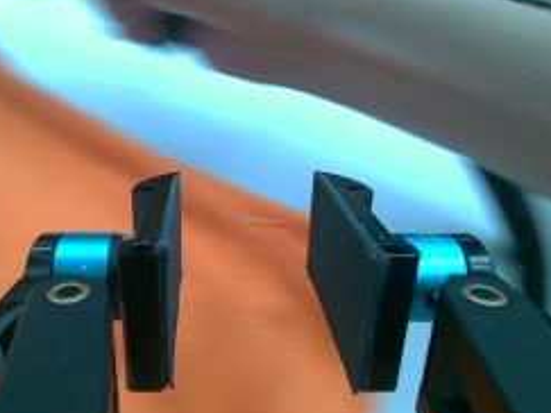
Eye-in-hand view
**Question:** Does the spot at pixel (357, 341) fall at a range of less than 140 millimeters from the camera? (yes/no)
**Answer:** yes

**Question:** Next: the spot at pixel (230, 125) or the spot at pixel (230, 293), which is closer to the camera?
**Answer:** spot at pixel (230, 293)

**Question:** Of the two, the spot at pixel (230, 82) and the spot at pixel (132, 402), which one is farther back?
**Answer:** spot at pixel (230, 82)

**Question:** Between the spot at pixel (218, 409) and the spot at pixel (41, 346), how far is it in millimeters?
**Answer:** 121

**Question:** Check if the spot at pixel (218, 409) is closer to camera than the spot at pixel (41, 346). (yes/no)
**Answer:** no

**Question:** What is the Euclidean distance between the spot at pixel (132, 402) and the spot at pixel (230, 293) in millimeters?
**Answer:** 59

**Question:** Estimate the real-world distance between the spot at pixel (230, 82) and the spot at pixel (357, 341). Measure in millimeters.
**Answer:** 263

